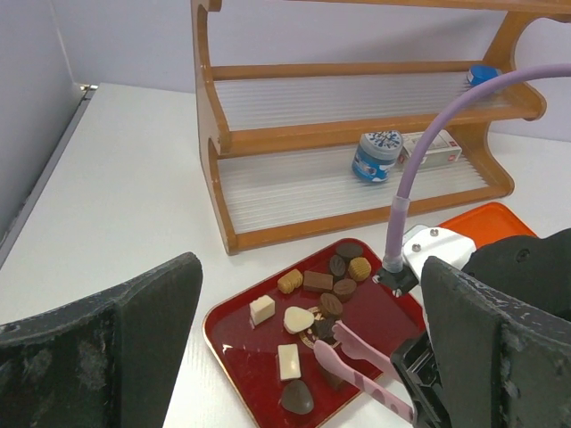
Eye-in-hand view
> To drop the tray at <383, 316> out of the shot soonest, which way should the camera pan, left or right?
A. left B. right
A. left
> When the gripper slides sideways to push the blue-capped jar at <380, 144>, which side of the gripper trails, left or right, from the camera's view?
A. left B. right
A. left
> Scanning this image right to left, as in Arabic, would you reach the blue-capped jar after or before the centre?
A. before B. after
A. before
